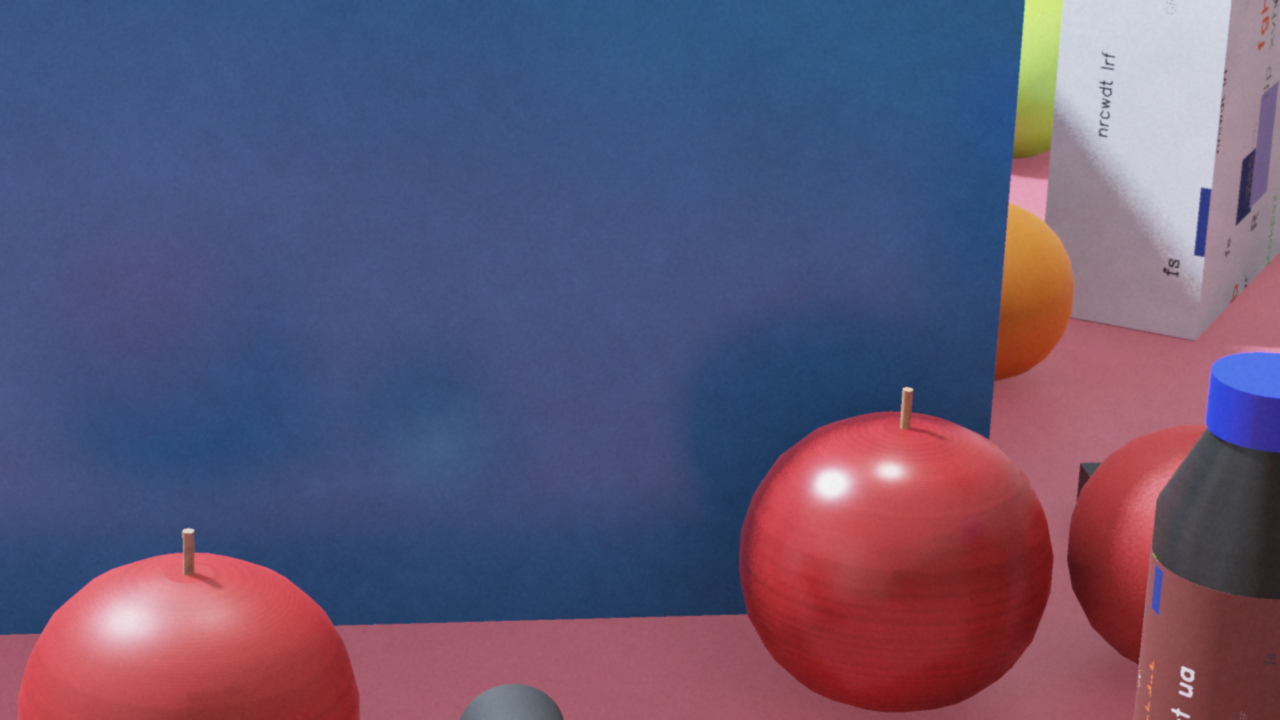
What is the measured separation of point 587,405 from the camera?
34.23 inches

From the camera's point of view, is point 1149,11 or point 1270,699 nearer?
point 1270,699

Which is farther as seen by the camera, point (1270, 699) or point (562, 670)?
point (562, 670)

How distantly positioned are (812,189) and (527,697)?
0.517 feet

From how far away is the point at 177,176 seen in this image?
0.831 metres

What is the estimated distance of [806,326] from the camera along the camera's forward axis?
0.871 metres

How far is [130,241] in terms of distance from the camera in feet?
2.741

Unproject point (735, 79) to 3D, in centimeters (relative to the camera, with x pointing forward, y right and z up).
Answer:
(84.4, 2.4, 7.1)

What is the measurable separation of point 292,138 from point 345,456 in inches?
3.41

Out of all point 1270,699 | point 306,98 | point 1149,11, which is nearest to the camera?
point 1270,699

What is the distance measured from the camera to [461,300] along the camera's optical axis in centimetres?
85.4

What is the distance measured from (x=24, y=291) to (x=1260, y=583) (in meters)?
0.311

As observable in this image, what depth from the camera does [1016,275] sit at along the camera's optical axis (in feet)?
3.404

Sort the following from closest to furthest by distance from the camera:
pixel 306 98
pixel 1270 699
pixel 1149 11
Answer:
pixel 1270 699
pixel 306 98
pixel 1149 11

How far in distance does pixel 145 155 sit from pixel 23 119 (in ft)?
0.101

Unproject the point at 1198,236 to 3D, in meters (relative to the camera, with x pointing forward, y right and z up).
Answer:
(1.100, 0.183, 0.041)

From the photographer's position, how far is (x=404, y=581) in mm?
879

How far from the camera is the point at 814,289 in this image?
867 millimetres

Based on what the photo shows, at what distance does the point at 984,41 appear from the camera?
850 millimetres

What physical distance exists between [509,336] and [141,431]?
0.097 meters

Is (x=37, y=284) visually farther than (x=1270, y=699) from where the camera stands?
Yes

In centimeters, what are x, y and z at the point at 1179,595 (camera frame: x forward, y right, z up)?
(77.0, 12.4, -5.4)

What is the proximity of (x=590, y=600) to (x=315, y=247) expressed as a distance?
0.124m
